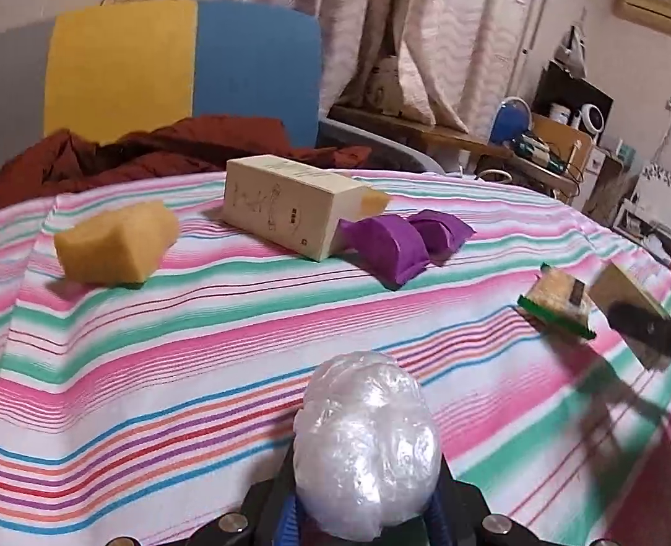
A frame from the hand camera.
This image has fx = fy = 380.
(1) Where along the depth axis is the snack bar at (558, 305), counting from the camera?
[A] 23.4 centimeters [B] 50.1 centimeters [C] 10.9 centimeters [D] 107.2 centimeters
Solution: [A] 23.4 centimeters
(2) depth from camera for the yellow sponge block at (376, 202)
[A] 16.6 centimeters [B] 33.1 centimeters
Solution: [B] 33.1 centimeters
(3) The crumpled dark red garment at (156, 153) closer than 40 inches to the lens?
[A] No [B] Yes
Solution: [B] Yes
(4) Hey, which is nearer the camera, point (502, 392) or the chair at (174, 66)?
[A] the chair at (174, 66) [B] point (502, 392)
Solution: [B] point (502, 392)
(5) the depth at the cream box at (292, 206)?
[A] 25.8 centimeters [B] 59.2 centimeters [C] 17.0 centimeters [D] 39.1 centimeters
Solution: [A] 25.8 centimeters
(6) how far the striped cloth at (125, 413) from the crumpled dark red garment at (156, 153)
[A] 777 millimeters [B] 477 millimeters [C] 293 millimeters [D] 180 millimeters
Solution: [B] 477 millimeters
